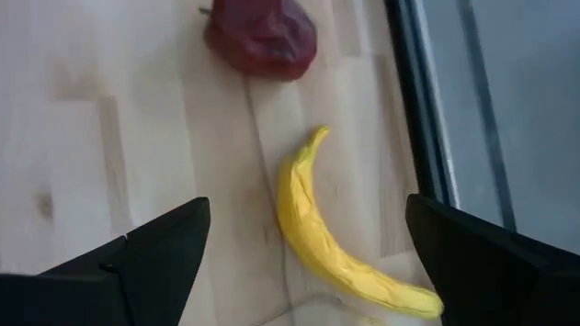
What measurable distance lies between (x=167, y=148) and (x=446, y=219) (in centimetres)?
17.9

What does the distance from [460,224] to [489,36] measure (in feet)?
1.108

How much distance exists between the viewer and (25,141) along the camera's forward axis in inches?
7.23

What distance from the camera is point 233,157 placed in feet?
0.717

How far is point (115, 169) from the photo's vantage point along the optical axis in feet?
0.644

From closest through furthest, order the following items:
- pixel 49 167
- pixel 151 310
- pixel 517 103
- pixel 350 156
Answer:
1. pixel 151 310
2. pixel 49 167
3. pixel 350 156
4. pixel 517 103

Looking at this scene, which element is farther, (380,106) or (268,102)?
(380,106)

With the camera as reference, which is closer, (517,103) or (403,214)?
(403,214)

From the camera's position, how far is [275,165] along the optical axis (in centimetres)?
22.7

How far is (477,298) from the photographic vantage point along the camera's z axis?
7.5cm

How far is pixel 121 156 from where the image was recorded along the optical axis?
198 mm

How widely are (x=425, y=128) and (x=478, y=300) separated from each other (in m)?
0.203

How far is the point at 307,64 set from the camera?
197mm

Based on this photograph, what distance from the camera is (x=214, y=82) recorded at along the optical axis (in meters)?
0.219

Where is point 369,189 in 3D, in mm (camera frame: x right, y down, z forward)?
(66, 22, 247)

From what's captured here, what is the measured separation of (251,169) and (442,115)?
0.167 m

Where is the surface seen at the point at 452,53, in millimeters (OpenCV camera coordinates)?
(156, -105, 286)
